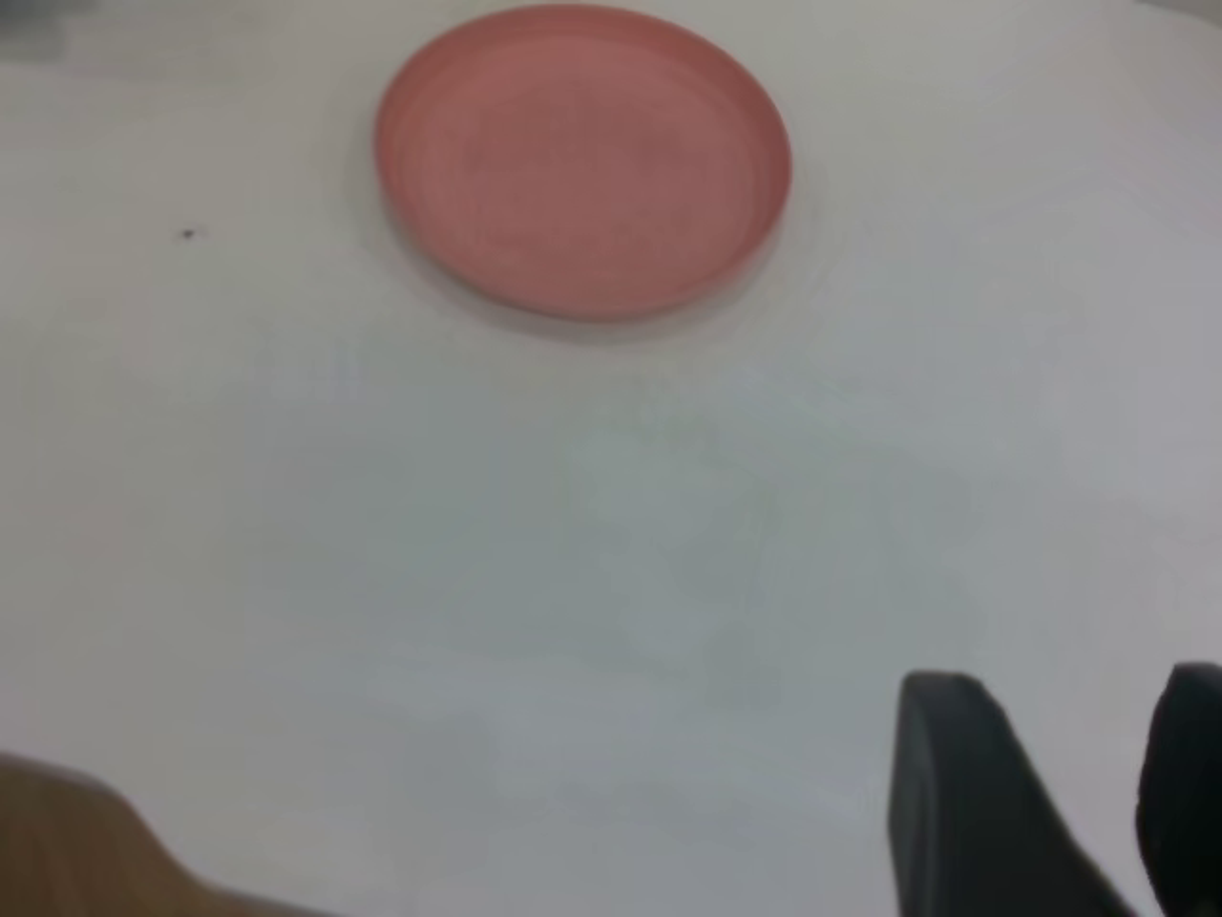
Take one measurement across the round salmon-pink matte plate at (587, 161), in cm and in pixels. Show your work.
Actual span ≈ 20.4 cm
Edge pixels: (379, 163), (791, 163)
Span in pixels = 791 - 379 = 412 px
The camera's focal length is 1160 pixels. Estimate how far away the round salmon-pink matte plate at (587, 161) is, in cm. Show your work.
Depth = focal length × actual span / span in pixels = 1160 × 20.4 / 412 = 57.4 cm
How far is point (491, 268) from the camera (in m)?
0.55
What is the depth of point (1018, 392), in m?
0.54
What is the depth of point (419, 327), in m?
0.53
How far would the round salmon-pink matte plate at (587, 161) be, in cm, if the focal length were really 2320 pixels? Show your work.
Depth = focal length × actual span / span in pixels = 2320 × 20.4 / 412 = 114.9 cm
